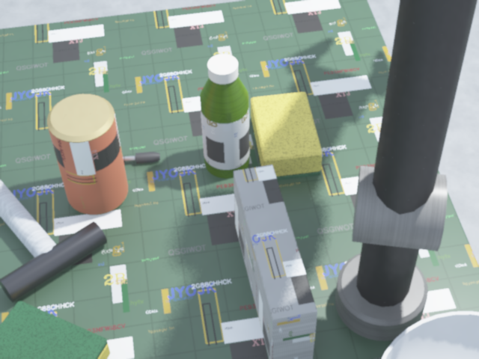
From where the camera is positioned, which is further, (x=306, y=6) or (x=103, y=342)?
(x=306, y=6)

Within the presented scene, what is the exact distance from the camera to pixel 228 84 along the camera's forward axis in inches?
33.17

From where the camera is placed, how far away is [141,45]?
42.46 inches

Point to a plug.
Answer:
(143, 158)

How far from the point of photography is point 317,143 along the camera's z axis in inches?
36.02

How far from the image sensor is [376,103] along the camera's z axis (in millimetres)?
1004

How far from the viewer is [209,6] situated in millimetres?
1128

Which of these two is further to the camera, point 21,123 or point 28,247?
point 21,123

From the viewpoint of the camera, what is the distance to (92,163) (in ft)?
2.745

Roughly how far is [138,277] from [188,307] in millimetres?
63

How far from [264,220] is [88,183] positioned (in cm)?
19.4

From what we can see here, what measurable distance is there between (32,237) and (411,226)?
0.389m

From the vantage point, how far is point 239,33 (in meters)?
1.091

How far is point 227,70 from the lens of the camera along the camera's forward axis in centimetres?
83.2

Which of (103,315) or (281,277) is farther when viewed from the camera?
(103,315)

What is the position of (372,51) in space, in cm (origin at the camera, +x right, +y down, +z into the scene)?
(16.7, -16.1, 106.4)

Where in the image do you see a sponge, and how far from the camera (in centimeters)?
(286, 135), 92.3 centimeters

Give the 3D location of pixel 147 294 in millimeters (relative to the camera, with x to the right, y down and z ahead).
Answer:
(-91, 114, 838)

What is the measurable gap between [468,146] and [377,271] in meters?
1.428
